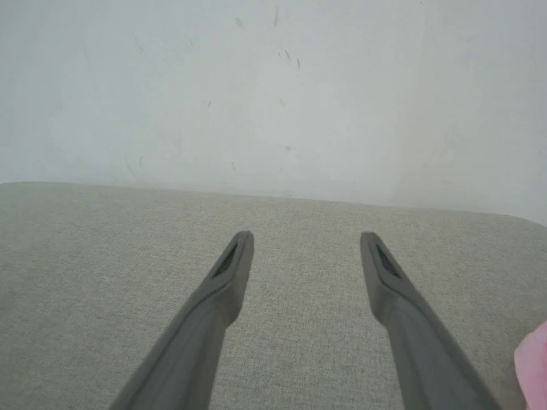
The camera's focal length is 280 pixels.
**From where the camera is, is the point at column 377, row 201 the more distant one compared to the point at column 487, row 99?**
yes

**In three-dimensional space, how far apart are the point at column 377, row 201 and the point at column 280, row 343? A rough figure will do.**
about 42 cm

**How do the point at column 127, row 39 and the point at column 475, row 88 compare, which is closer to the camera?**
the point at column 475, row 88

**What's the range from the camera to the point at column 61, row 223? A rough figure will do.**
about 41 cm

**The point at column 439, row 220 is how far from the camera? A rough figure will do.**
about 38 cm

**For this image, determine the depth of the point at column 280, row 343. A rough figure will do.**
about 22 cm

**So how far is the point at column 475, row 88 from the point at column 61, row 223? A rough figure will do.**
about 65 cm

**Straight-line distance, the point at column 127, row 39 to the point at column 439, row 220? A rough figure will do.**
about 62 cm

